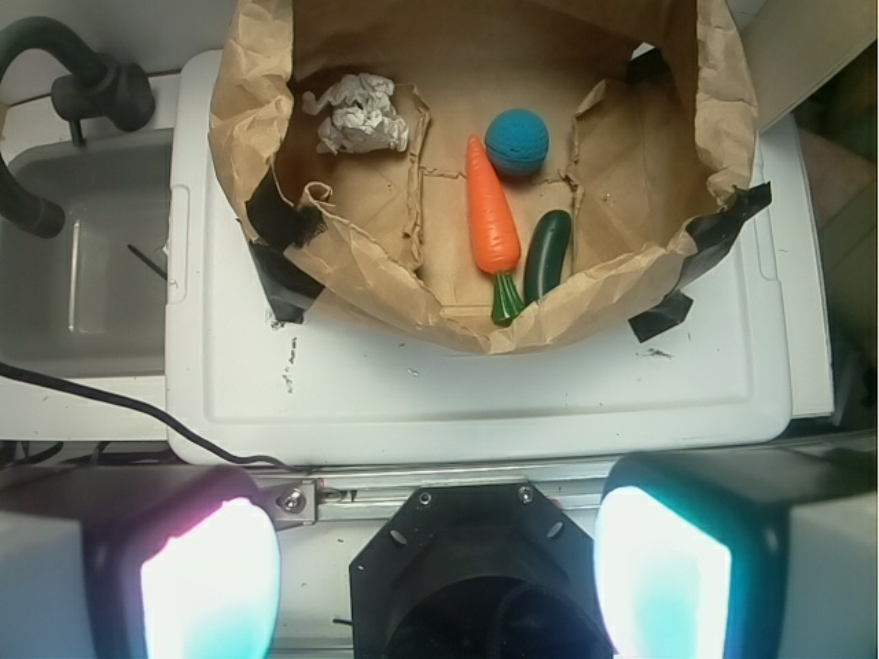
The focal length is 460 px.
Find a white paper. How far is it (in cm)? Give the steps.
Pixel: (356, 111)
Edge pixels: (354, 75), (357, 153)
Span in the image = √((357 - 354)² + (153 - 75)²) = 78 px
Actual span ≈ 4.7 cm
Distance = focal length · actual span / span in the image = 460 · 4.7 / 78 = 27.7 cm
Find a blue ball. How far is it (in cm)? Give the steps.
Pixel: (518, 140)
Edge pixels: (517, 109), (517, 176)
Span in the image = 176 - 109 = 67 px
Actual span ≈ 4.2 cm
Distance = focal length · actual span / span in the image = 460 · 4.2 / 67 = 28.8 cm
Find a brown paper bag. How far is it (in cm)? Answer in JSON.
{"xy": [249, 98], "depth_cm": 19.7}
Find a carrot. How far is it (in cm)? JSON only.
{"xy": [491, 206], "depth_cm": 28.5}
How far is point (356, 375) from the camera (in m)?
0.295
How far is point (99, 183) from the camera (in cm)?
37.0
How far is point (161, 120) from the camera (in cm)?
33.1
